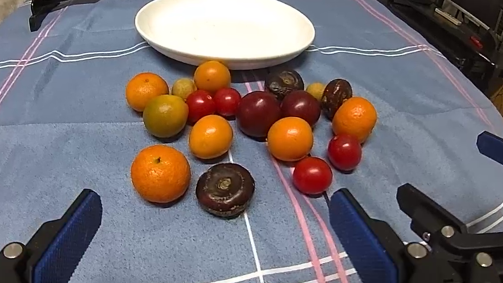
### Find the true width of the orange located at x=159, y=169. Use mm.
approximately 43 mm

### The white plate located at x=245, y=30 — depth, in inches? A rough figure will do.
approximately 16 in

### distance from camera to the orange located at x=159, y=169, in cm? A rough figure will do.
approximately 19 cm

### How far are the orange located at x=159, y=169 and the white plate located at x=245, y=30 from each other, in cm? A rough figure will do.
approximately 29 cm

